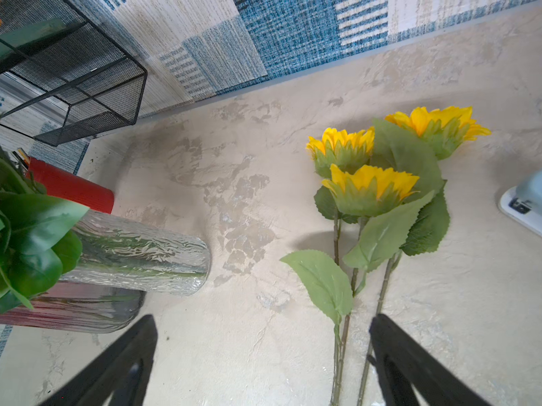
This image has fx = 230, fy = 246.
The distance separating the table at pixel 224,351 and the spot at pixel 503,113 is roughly 41.8 cm.
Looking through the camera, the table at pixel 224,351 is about 29.7 cm away.
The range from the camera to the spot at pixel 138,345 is 8.2 cm.
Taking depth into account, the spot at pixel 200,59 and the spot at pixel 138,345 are 48.6 cm apart.
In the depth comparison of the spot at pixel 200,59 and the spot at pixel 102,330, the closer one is the spot at pixel 102,330.
